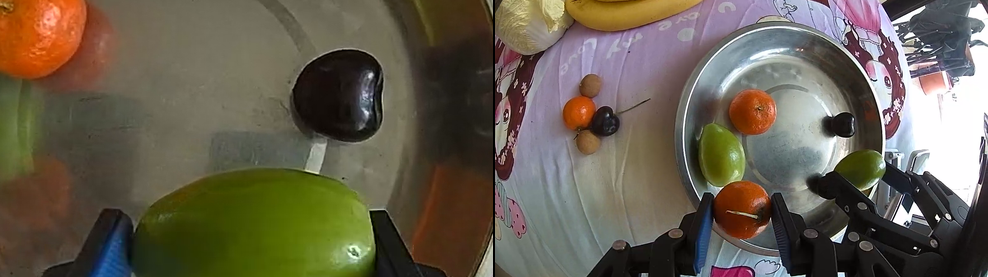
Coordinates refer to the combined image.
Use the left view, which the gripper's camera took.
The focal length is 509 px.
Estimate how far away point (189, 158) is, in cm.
17.4
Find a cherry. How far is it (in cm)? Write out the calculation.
Pixel: (338, 95)
Edges: (291, 93), (382, 97)
Size in the image = √((382 - 291)² + (97 - 93)²) = 91 px
Real size ≈ 3.0 cm
Distance from the camera = focal length · real size / size in the image = 509 · 3.0 / 91 = 16.8 cm
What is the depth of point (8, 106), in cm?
18.0
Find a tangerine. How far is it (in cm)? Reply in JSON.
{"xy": [29, 20], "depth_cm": 15.2}
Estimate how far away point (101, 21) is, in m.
0.184
